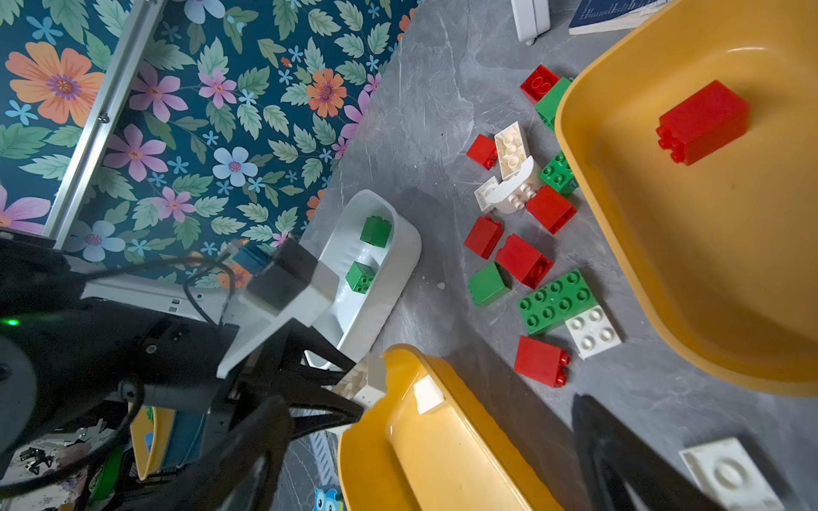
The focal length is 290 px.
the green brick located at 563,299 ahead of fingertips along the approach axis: 13.9cm
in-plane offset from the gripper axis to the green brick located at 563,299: Right 12.1cm; down 6.2cm
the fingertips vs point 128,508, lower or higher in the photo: Higher
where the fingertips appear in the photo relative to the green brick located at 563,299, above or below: Below
